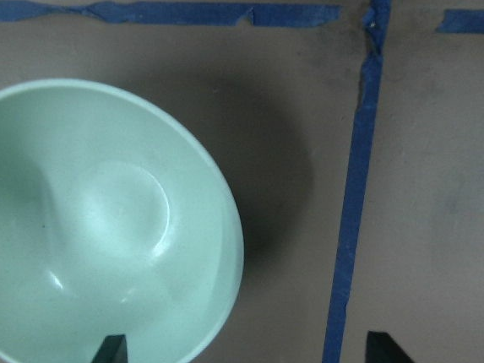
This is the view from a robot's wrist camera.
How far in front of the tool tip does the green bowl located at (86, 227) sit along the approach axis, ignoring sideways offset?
About 2.1in.
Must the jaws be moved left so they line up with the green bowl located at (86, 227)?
Yes.
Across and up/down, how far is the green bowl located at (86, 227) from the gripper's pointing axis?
Left by 3.2in and up by 1.5in.
